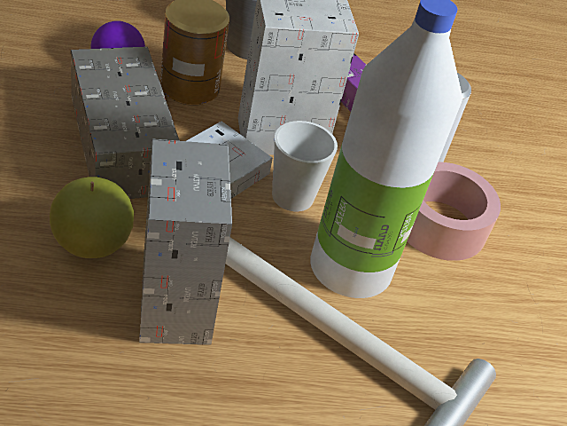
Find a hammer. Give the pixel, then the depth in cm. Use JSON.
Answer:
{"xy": [368, 345], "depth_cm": 77.1}

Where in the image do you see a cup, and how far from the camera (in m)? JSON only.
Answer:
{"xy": [296, 173], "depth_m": 0.865}

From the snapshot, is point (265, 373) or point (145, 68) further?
point (145, 68)

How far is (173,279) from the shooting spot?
2.296 ft

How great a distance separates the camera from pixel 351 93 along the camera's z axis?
104.4 cm

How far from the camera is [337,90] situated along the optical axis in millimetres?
918

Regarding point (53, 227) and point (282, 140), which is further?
point (282, 140)

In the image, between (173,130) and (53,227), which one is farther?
(173,130)

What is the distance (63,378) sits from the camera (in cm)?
72.2

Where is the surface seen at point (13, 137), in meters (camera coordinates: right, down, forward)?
(-0.299, -0.084, 0.924)

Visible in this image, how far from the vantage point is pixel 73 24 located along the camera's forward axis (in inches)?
42.99

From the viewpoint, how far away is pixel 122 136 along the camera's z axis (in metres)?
0.851

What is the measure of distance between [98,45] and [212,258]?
0.416 metres

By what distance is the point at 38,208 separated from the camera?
2.807ft

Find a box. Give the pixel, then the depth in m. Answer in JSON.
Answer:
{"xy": [185, 241], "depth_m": 0.668}

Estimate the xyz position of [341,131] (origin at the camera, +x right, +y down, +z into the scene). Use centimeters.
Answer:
(7.1, -10.0, 102.6)

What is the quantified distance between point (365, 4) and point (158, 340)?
692mm

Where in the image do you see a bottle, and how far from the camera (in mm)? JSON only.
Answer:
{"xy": [388, 155], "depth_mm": 709}

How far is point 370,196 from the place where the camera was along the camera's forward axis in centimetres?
74.5

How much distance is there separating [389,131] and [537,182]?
396mm

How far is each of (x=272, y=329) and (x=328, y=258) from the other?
90 mm
